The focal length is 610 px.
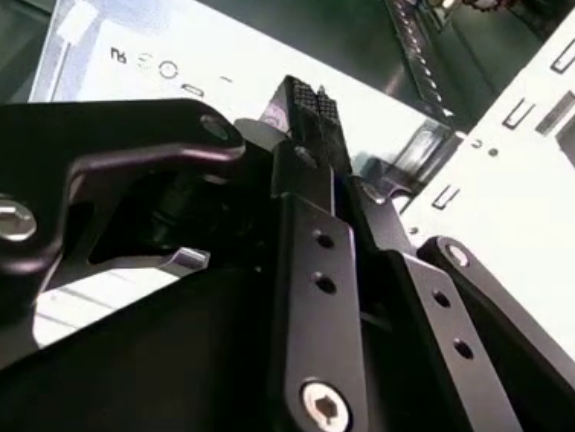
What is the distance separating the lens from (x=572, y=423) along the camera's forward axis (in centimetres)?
10.0

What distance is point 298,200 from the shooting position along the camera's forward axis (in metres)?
0.11

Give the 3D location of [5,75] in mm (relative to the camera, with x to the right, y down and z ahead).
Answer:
(-136, -68, 283)

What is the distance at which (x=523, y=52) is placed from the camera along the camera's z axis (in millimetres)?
210

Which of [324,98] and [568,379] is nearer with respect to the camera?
[568,379]

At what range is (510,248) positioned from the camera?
0.46 metres

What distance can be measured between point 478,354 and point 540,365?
0.02 meters

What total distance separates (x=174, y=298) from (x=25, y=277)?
21 millimetres

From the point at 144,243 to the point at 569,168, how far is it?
37.6 cm

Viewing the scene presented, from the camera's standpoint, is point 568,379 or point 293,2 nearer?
point 568,379

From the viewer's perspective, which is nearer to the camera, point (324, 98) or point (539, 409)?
point (539, 409)

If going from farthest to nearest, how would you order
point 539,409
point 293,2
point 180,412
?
point 293,2, point 539,409, point 180,412

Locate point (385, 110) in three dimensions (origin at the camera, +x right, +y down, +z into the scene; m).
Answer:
(0.034, -0.037, 0.214)

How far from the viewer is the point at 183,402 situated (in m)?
0.07

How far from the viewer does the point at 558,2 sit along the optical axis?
18.7 centimetres

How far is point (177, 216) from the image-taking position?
4.46 inches

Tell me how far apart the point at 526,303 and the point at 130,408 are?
1.575 feet

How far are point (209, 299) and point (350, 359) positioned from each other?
0.86 inches

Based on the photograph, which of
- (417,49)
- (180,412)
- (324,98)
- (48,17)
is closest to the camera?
(180,412)

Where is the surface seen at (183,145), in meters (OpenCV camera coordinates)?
(-0.018, -0.012, 0.107)

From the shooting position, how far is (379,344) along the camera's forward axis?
0.10m

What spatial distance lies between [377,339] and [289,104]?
0.252 ft

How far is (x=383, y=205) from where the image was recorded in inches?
5.34
